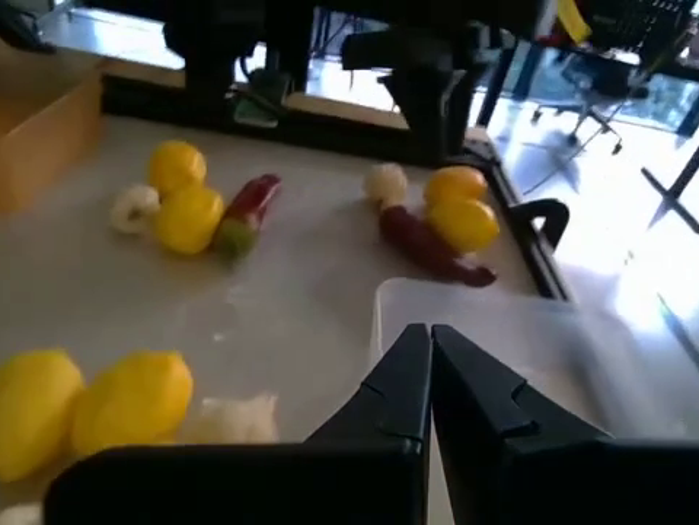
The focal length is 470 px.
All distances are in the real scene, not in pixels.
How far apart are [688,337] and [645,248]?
2.215ft

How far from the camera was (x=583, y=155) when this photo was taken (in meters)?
3.25

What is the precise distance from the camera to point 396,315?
0.32 metres

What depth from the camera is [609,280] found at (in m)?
2.08

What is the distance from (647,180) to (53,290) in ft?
11.80

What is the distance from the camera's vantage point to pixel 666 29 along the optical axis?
1923mm

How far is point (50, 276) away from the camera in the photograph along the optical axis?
36.6 cm

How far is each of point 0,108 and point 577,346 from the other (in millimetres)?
614

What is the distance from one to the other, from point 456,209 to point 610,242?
7.472 ft

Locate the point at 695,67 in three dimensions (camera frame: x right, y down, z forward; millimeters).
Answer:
(1655, -933, 2100)

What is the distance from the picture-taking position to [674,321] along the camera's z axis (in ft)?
6.28

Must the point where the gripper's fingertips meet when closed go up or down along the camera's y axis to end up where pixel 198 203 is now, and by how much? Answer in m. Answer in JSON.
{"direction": "up", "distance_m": 0.067}

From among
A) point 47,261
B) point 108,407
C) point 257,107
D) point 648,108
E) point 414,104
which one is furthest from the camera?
point 648,108

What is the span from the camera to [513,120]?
3544 millimetres

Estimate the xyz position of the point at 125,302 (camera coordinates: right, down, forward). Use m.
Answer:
(-0.162, 0.029, 0.358)

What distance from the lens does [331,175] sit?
22.01 inches

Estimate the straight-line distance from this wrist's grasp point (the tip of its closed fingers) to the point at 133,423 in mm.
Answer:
202

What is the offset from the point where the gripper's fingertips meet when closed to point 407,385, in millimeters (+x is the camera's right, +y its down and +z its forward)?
(-11, 0, -35)

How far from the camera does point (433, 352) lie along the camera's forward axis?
0.09 metres

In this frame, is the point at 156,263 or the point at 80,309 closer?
the point at 80,309

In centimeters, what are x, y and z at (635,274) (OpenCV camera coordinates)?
(138.6, 6.0, 216.0)

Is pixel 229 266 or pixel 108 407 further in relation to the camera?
pixel 229 266

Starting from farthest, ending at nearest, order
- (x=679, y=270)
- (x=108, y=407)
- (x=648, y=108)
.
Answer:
(x=648, y=108), (x=679, y=270), (x=108, y=407)

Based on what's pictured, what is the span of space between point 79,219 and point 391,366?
1.369 ft

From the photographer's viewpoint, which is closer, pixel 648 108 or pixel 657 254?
pixel 657 254

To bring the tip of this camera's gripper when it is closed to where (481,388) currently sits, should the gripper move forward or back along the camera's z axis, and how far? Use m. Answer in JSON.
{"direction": "back", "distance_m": 0.036}

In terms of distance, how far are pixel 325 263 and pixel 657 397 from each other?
0.911ft
